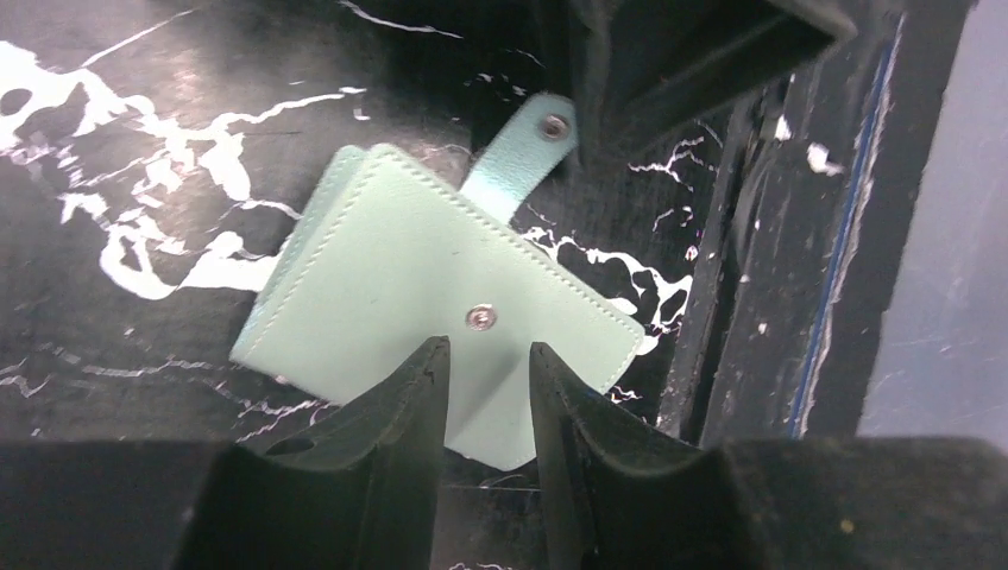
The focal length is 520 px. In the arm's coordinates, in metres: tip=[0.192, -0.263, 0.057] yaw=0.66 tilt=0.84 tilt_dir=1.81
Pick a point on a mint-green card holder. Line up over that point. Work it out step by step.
Mint-green card holder: at (408, 267)
Going straight down, the gripper lands at: (468, 341)
Offset right in the picture ≈ -0.019 m
Offset up in the picture ≈ 0.025 m
Picture right, in the arm's axes = (cos(yaw), sin(yaw)) = (cos(0.66), sin(0.66)) = (0.790, 0.613)
Picture up, in the arm's axes = (-sin(yaw), cos(yaw)) = (-0.613, 0.790)
Move = offset right × picture right + offset up × picture up = -0.019 × (0.790, 0.613) + 0.025 × (-0.613, 0.790) = (-0.030, 0.008) m
New position = tip + move = (0.192, -0.263) + (-0.030, 0.008) = (0.162, -0.255) m
Length of the move = √((-0.030)² + 0.008²) = 0.031 m
Lined up already (within 0.02 m)? 0.031 ≥ 0.02, so no
